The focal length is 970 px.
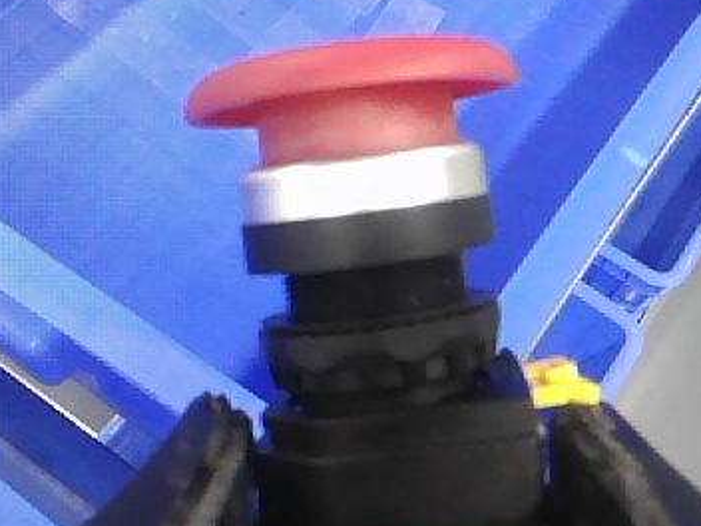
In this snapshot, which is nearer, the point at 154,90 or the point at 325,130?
the point at 325,130

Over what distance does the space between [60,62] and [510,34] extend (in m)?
0.236

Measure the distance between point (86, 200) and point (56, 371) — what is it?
0.602 ft

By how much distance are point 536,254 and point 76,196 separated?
0.253 meters

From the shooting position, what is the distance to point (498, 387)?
10.9 centimetres

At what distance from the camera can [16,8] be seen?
1.649 ft

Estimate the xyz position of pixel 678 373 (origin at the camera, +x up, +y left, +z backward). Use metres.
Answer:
(-0.149, -0.442, -1.306)

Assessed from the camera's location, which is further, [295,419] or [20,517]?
[20,517]

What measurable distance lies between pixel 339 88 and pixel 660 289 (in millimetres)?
859

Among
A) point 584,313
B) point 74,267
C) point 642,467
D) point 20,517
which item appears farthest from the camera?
point 584,313

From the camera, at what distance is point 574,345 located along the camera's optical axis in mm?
962

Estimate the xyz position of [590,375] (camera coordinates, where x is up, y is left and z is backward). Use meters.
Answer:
(-0.109, -0.232, -0.938)

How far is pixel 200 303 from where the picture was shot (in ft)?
1.460

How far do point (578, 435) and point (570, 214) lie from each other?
199 millimetres

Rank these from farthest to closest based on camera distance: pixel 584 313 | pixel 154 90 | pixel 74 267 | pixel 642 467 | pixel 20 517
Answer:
pixel 584 313 → pixel 154 90 → pixel 74 267 → pixel 20 517 → pixel 642 467

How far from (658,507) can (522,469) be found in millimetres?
19

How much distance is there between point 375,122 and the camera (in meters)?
0.106

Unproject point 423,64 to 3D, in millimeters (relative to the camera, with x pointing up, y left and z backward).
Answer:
(21, -8, -105)

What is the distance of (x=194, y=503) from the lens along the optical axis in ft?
0.309

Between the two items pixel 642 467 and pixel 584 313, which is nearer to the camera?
pixel 642 467

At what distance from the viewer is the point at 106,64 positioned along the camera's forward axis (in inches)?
19.54

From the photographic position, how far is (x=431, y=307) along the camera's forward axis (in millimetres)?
111

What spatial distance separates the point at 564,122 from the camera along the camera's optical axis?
50.7cm
